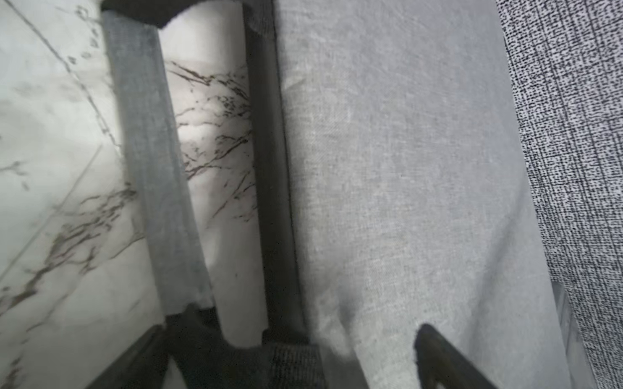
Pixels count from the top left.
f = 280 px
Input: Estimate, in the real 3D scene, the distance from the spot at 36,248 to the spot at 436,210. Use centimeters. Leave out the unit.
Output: 16.9
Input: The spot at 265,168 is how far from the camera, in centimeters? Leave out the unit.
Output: 10.4
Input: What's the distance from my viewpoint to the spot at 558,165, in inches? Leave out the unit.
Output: 15.0
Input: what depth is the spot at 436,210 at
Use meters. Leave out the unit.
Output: 0.161
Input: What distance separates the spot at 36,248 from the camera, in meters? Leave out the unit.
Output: 0.072
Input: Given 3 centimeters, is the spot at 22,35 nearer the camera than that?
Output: nope
